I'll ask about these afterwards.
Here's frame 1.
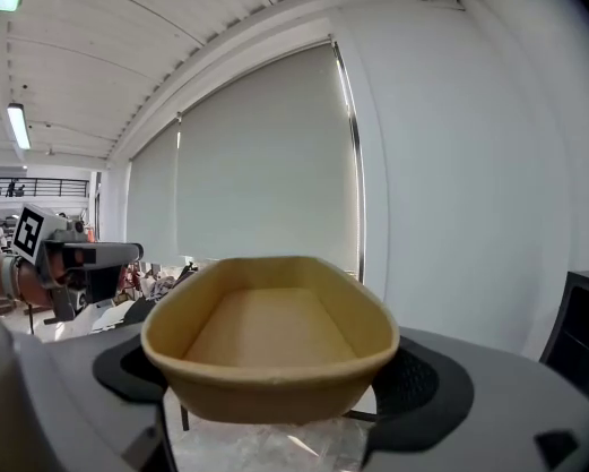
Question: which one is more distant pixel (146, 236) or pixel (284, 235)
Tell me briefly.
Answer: pixel (146, 236)

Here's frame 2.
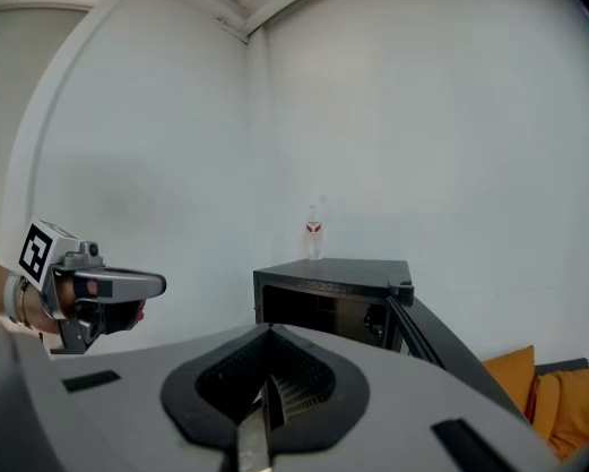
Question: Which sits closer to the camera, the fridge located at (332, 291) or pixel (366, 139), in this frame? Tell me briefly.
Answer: The fridge located at (332, 291).

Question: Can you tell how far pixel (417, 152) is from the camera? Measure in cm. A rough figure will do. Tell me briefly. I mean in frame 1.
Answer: Approximately 64 centimetres.

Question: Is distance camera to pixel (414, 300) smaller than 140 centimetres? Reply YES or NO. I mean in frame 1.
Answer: YES

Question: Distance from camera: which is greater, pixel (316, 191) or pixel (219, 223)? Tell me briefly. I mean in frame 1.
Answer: Pixel (219, 223), by depth.

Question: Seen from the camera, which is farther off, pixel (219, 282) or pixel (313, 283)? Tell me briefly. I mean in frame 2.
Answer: That would be pixel (219, 282).

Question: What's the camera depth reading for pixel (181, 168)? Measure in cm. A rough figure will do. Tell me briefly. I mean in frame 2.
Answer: Its depth is about 59 centimetres.

